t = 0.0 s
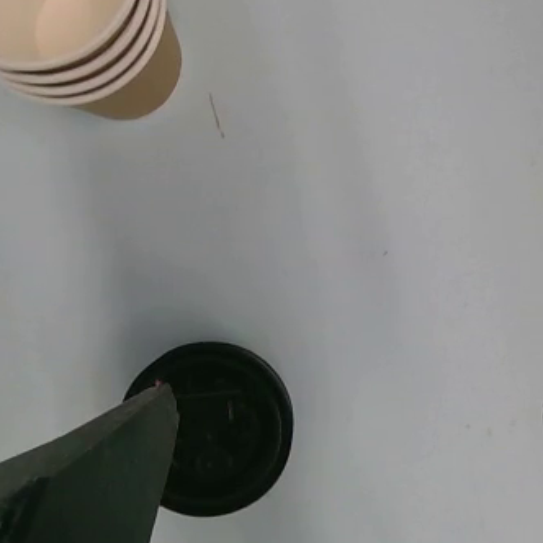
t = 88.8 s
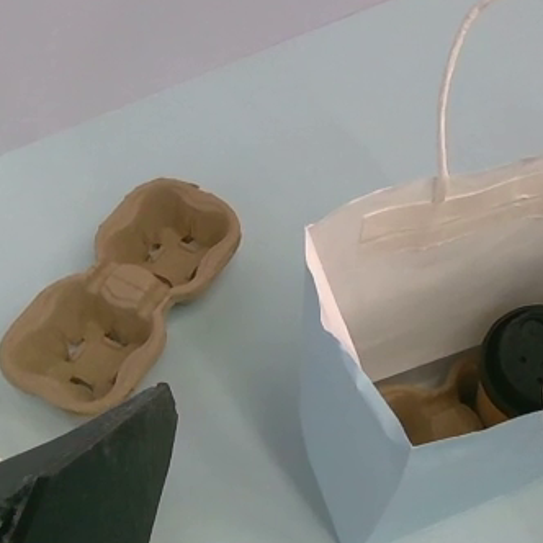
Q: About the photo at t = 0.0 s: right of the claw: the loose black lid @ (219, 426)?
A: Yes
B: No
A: B
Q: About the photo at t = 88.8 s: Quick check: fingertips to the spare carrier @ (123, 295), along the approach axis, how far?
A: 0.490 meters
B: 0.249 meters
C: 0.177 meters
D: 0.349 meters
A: B
